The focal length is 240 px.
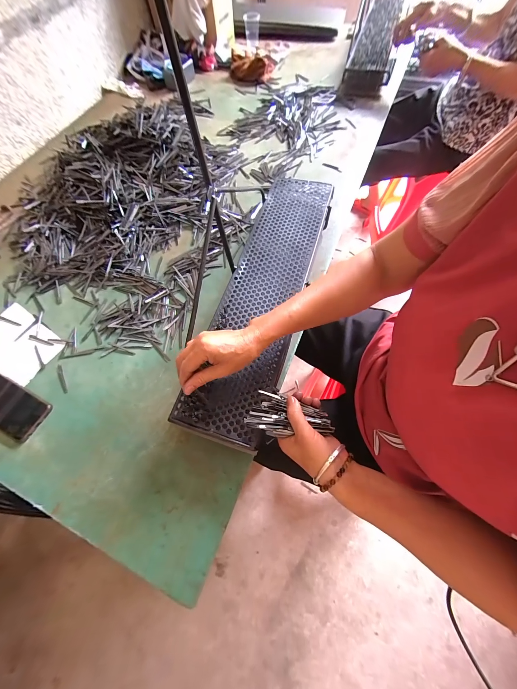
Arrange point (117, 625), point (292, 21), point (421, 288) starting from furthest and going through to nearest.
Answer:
point (292, 21) > point (117, 625) > point (421, 288)

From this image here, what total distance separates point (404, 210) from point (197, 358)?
1204mm

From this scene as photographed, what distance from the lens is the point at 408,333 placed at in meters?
0.28

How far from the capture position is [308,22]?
1050mm

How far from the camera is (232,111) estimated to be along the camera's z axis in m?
0.88

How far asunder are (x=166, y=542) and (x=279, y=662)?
79.4 centimetres

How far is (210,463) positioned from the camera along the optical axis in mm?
401

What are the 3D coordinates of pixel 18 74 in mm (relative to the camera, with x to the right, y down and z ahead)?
(-761, -856, 745)

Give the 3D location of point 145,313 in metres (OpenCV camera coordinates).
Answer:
(-0.255, -0.070, 0.530)

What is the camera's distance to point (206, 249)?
1.935 ft

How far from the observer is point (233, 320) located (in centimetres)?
42.6

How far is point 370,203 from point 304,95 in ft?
2.31

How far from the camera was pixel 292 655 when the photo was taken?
0.72 metres

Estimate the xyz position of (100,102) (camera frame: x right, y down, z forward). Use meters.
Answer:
(-0.653, -1.004, 0.975)

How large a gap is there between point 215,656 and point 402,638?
0.59 m

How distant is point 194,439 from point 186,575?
0.596 ft

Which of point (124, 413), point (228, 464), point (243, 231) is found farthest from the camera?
point (243, 231)

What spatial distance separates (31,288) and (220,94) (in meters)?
0.98

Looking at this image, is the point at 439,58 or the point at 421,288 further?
the point at 439,58

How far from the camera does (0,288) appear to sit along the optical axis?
0.59 metres

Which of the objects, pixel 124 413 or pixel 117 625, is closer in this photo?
pixel 124 413

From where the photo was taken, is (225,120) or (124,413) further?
(225,120)

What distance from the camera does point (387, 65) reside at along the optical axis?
0.79 meters
